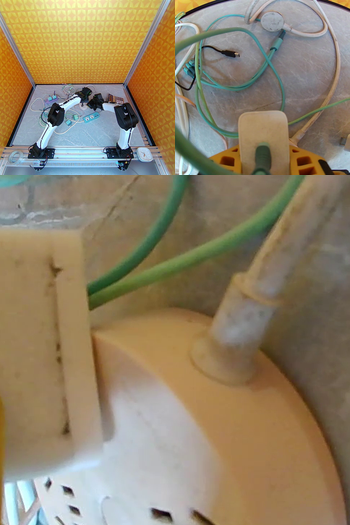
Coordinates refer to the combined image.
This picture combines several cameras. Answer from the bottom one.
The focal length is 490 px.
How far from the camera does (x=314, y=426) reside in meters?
0.096

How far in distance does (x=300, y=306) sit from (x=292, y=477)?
34 millimetres

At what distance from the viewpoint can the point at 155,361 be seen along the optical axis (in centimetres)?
9.1

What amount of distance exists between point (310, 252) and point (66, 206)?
0.317ft

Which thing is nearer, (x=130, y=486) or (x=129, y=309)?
(x=130, y=486)

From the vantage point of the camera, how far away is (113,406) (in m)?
0.101

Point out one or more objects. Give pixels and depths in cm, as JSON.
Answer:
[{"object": "round cream socket", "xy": [228, 440], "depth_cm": 8.4}]

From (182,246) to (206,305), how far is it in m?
0.016

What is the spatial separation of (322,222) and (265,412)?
0.036 metres

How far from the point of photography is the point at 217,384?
0.090 m

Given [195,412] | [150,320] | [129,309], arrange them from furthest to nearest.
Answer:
[129,309] → [150,320] → [195,412]

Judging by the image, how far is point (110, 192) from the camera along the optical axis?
138 millimetres

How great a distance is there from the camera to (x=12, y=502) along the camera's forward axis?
25.6 centimetres

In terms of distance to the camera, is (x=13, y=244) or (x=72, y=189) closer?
(x=13, y=244)

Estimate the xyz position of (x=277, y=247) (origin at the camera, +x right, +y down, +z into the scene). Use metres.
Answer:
(0.018, -0.018, 0.082)

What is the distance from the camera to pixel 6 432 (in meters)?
0.089

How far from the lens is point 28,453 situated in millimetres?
92

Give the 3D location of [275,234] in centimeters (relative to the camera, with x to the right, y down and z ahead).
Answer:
(1.8, -2.0, 8.2)
